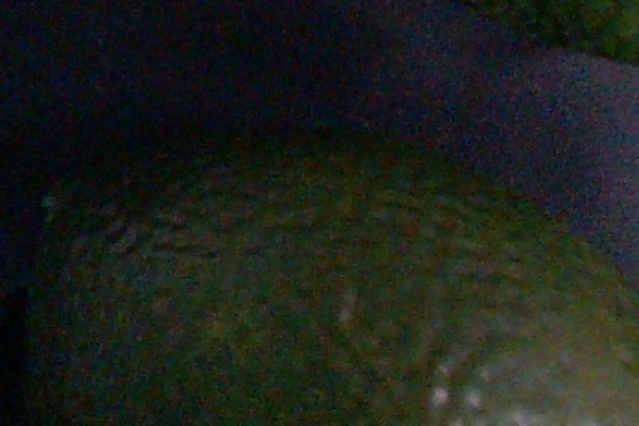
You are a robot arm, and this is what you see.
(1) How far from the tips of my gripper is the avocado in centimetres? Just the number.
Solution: 3.9
